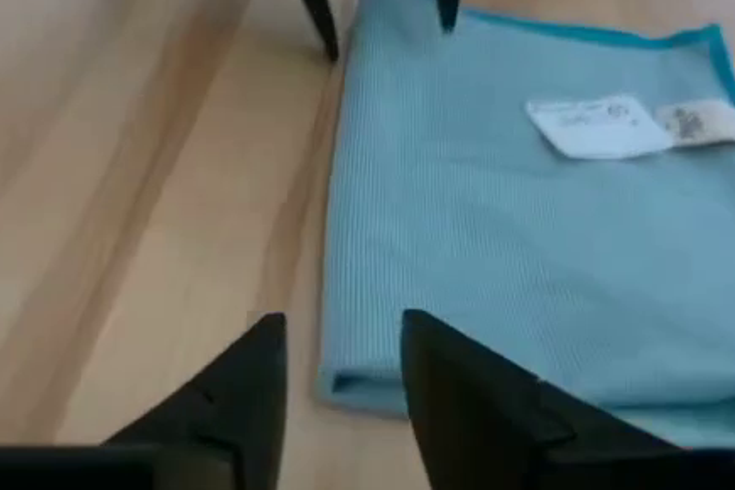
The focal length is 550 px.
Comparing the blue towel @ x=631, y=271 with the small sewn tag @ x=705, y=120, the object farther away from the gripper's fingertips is the small sewn tag.
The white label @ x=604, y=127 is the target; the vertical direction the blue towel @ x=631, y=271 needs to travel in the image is up.
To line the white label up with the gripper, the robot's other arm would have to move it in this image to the left.
